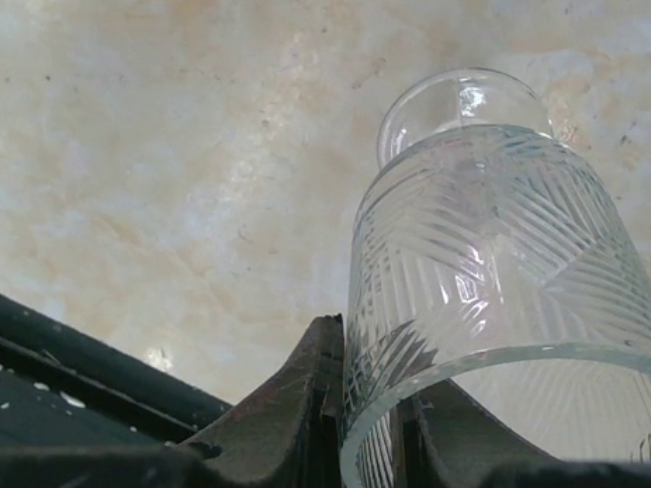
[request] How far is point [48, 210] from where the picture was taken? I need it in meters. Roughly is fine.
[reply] 0.31 m
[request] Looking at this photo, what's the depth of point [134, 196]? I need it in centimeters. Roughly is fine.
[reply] 30 cm
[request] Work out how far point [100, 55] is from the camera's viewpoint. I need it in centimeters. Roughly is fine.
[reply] 28 cm
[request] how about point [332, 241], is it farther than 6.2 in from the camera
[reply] Yep
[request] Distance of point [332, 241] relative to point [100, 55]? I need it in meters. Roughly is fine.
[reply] 0.13 m
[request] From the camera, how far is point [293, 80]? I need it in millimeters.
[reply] 269 mm
